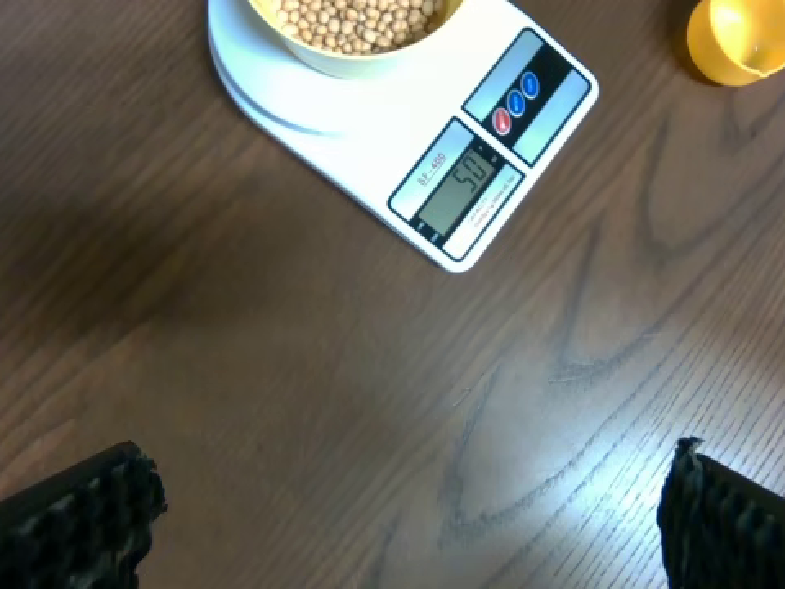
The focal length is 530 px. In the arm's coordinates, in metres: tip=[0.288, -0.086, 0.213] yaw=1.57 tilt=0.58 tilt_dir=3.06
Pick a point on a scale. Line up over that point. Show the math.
Scale: pixel (434, 138)
Spot straight below the gripper: (392, 398)
Offset right in the picture ≈ 0.022 m
Offset up in the picture ≈ 0.150 m
Picture right, in the arm's axes = (cos(yaw), sin(yaw)) = (cos(1.57), sin(1.57)) = (0.001, 1.000)
Picture up, in the arm's axes = (-sin(yaw), cos(yaw)) = (-1.000, 0.001)
Move = offset right × picture right + offset up × picture up = 0.022 × (0.001, 1.000) + 0.150 × (-1.000, 0.001) = (-0.150, 0.022) m
Target = tip + move = (0.288, -0.086) + (-0.150, 0.022) = (0.138, -0.064) m
Length of the move = √((-0.150)² + 0.022²) = 0.152 m
Lined up to begin with (within 0.02 m)? 0.152 ≥ 0.02, so no
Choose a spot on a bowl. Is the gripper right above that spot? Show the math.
Bowl: pixel (342, 66)
Spot straight below the gripper: (392, 398)
Offset right in the picture ≈ -0.028 m
Offset up in the picture ≈ 0.166 m
Picture right, in the arm's axes = (cos(yaw), sin(yaw)) = (cos(1.57), sin(1.57)) = (0.001, 1.000)
Picture up, in the arm's axes = (-sin(yaw), cos(yaw)) = (-1.000, 0.001)
Move = offset right × picture right + offset up × picture up = -0.028 × (0.001, 1.000) + 0.166 × (-1.000, 0.001) = (-0.166, -0.028) m
Target = tip + move = (0.288, -0.086) + (-0.166, -0.028) = (0.122, -0.114) m
Length of the move = √((-0.166)² + (-0.028)²) = 0.168 m
Lined up (within 0.02 m)? 0.168 ≥ 0.02, so no
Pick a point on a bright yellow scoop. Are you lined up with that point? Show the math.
Bright yellow scoop: pixel (746, 33)
Spot straight below the gripper: (392, 398)
Offset right in the picture ≈ 0.224 m
Offset up in the picture ≈ 0.232 m
Picture right, in the arm's axes = (cos(yaw), sin(yaw)) = (cos(1.57), sin(1.57)) = (0.001, 1.000)
Picture up, in the arm's axes = (-sin(yaw), cos(yaw)) = (-1.000, 0.001)
Move = offset right × picture right + offset up × picture up = 0.224 × (0.001, 1.000) + 0.232 × (-1.000, 0.001) = (-0.232, 0.224) m
Target = tip + move = (0.288, -0.086) + (-0.232, 0.224) = (0.056, 0.138) m
Length of the move = √((-0.232)² + 0.224²) = 0.322 m
Lined up (within 0.02 m)? 0.322 ≥ 0.02, so no
